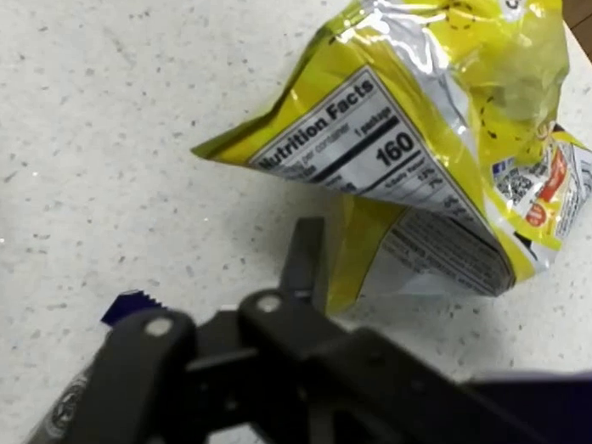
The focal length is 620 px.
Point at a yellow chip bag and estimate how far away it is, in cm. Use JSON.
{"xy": [421, 108], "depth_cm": 17.2}
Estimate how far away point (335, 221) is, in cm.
25.0
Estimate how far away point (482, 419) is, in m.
0.08
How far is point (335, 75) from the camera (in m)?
0.18
